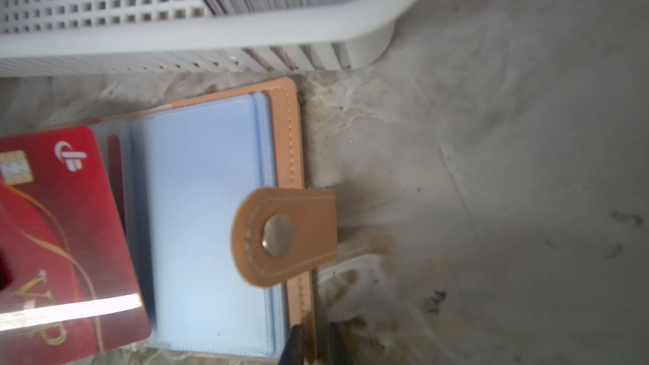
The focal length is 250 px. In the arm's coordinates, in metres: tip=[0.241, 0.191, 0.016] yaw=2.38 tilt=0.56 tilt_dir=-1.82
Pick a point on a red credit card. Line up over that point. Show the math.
Red credit card: at (50, 244)
Going straight down, the gripper lands at: (317, 336)
Offset right in the image ≈ -0.103 m
Offset up in the image ≈ 0.031 m
Image right, in the arm's axes = (cos(yaw), sin(yaw)) = (cos(2.38), sin(2.38)) = (-0.724, 0.690)
Image up, in the arm's axes = (-sin(yaw), cos(yaw)) = (-0.690, -0.724)
Move = offset right × image right + offset up × image up = -0.103 × (-0.724, 0.690) + 0.031 × (-0.690, -0.724) = (0.053, -0.094) m
New position = tip + move = (0.241, 0.191) + (0.053, -0.094) = (0.294, 0.097) m
Length of the move = √(0.053² + (-0.094)²) = 0.108 m
Lined up before moving (within 0.02 m)? 0.108 ≥ 0.02, so no
